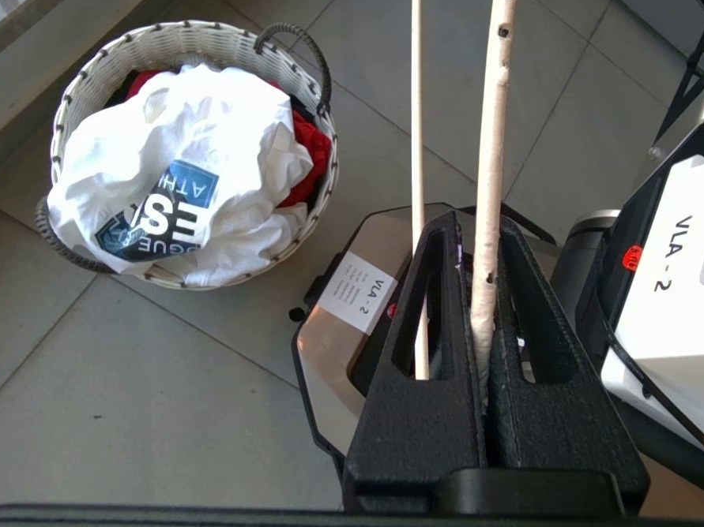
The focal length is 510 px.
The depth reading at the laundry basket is 719mm.
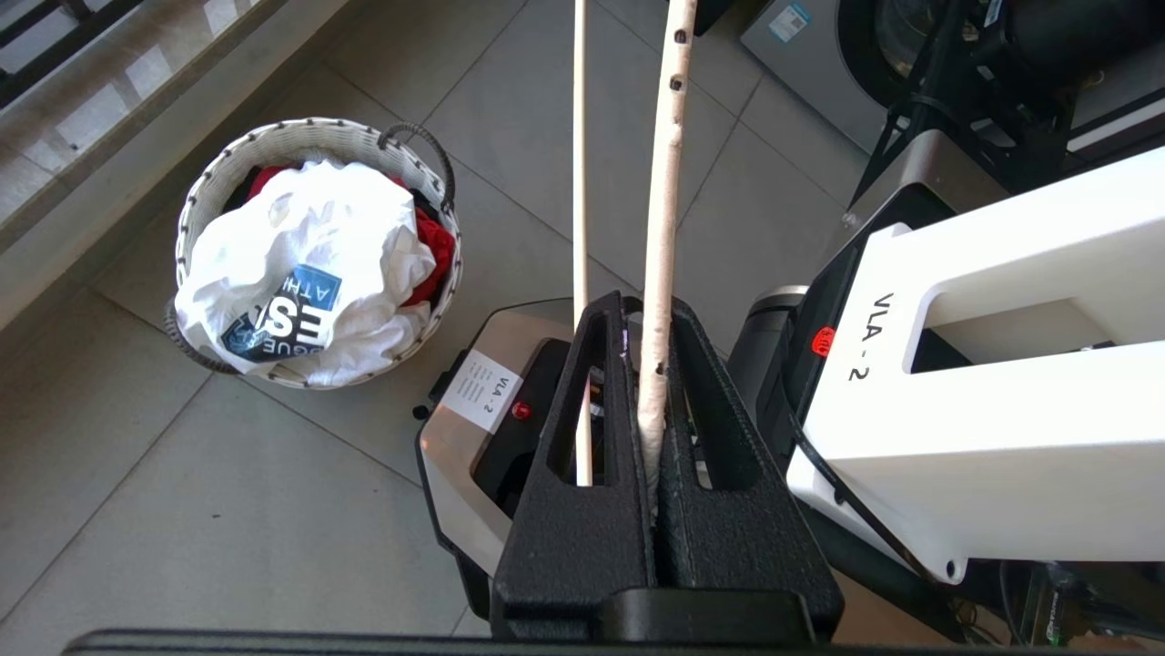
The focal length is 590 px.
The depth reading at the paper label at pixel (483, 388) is 930mm.
